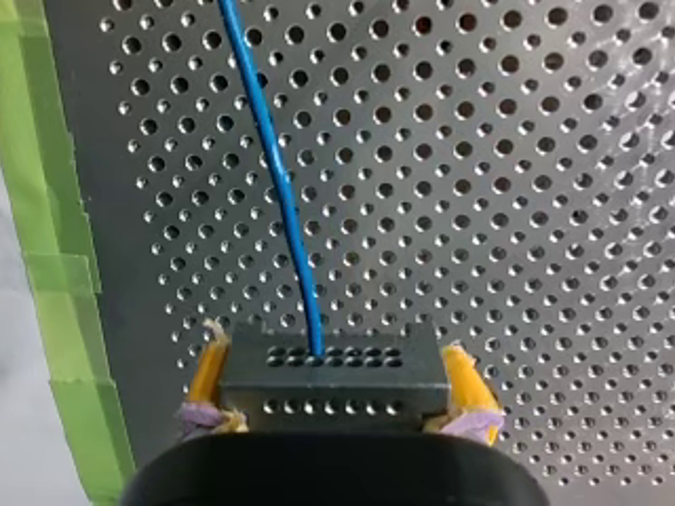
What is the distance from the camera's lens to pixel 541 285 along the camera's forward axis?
35.7cm

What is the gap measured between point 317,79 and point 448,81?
6.3cm

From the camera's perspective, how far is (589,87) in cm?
30.8

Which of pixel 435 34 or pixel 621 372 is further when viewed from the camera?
pixel 621 372

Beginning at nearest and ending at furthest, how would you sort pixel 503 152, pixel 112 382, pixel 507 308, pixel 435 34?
pixel 435 34, pixel 503 152, pixel 507 308, pixel 112 382

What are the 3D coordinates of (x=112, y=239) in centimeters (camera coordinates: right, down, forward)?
(-12.8, -0.8, 36.0)

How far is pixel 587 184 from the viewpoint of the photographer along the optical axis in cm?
33.2

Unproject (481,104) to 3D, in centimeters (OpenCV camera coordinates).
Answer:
(7.1, -7.3, 31.4)

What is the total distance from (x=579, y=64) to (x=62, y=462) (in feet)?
1.356

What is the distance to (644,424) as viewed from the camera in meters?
0.395

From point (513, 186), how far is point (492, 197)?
0.012m

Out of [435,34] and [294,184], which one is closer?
[435,34]

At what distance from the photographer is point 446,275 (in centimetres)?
35.7

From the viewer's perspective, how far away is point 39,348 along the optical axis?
0.398m

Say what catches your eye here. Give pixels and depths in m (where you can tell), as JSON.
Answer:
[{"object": "grey connector", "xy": [332, 378], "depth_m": 0.114}, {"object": "blue cable", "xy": [281, 190]}]

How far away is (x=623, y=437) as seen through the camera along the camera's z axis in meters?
0.401

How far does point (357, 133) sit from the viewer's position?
0.324 meters

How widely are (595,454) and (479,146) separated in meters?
0.223
